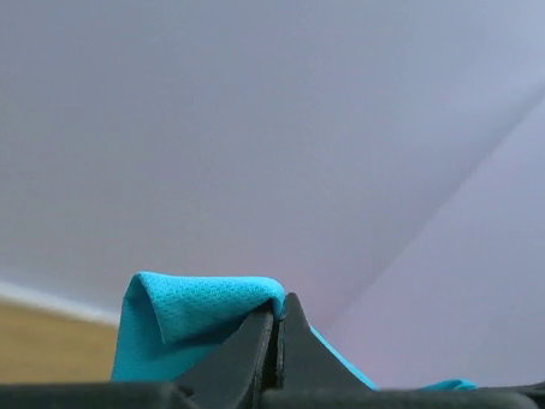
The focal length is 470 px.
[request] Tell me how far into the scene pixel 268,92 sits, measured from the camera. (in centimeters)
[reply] 72.6 cm
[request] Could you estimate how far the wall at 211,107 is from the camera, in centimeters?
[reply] 70.7 cm
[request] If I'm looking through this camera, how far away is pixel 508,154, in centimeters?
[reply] 98.0 cm
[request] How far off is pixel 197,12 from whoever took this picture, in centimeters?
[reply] 62.6 cm
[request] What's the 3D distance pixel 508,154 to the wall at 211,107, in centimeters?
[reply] 65.0 cm
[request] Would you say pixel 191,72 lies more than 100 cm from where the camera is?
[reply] no
